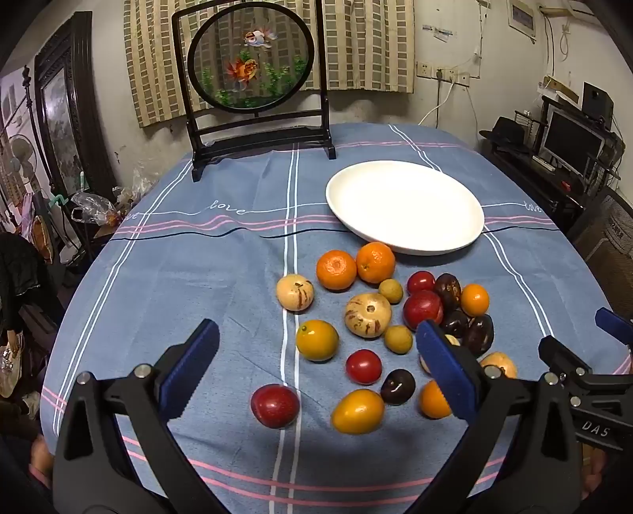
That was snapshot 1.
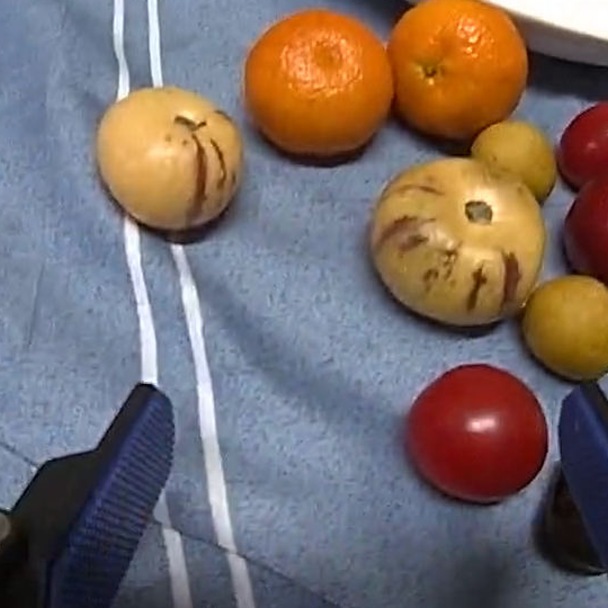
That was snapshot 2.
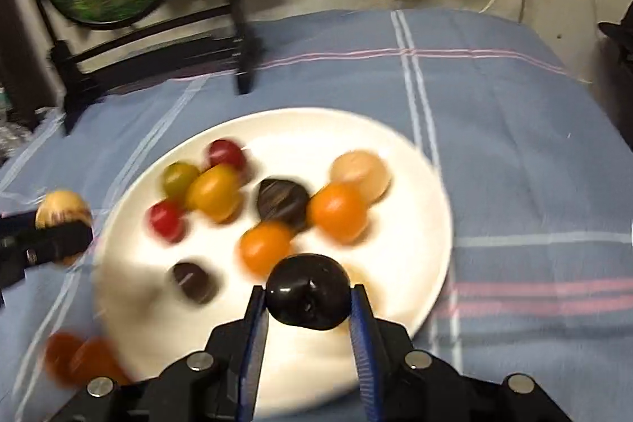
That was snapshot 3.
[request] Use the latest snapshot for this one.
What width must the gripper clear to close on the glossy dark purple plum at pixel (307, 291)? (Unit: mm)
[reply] 30
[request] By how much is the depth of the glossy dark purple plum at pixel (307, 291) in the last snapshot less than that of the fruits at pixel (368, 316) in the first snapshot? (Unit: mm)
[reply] 98
